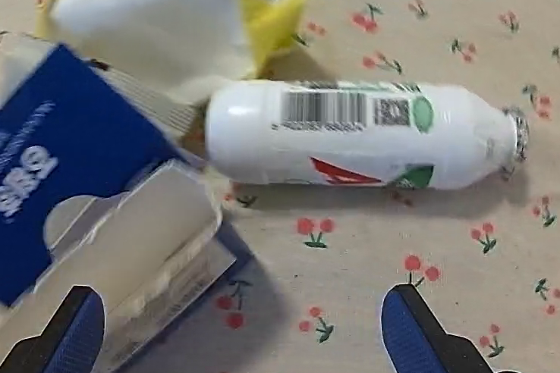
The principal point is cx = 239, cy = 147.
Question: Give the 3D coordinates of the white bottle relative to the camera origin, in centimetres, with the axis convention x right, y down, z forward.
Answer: 3.7, -1.2, 15.3

